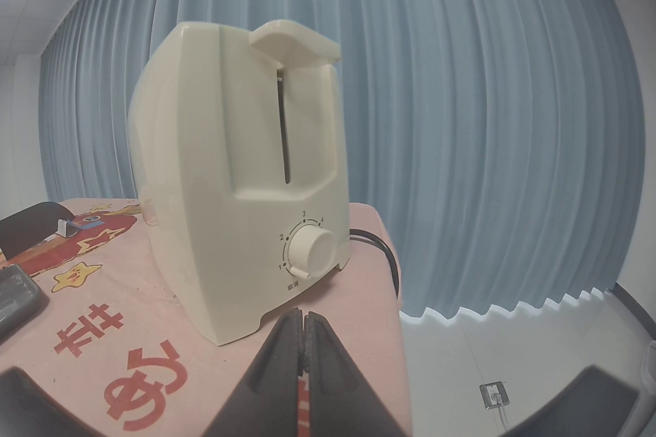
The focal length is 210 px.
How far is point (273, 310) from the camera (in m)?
0.121
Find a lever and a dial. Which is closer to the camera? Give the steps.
Lever: at (295, 44), depth ≈ 7.7 cm
Dial: at (310, 251), depth ≈ 10.8 cm
Compare the depths: 7.7 < 10.8
Closer to the camera: lever
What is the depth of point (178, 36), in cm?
6.4
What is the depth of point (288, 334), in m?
0.074
